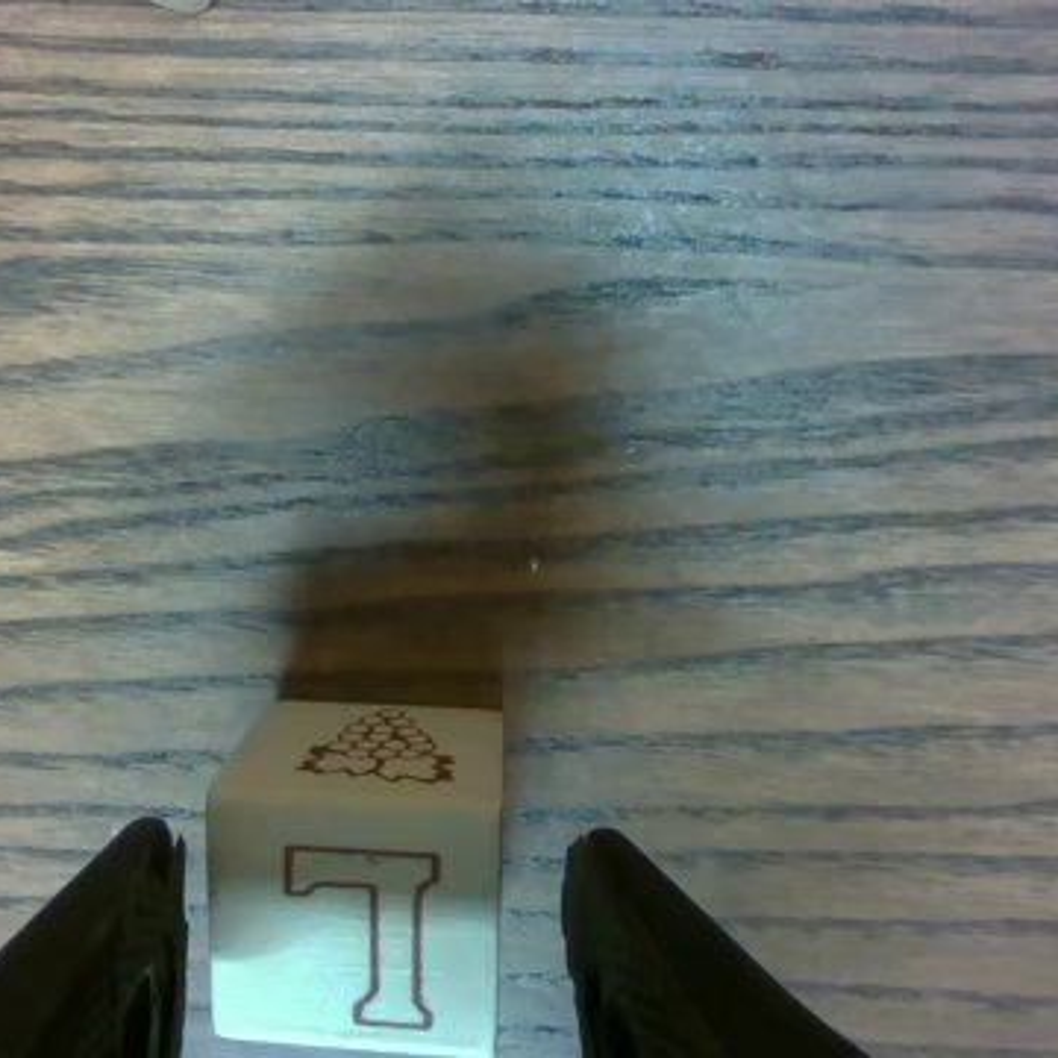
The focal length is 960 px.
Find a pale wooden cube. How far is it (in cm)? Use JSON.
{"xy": [354, 803], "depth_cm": 9.7}
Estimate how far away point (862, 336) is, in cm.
11.3
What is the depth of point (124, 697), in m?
0.130
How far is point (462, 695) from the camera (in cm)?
12.4
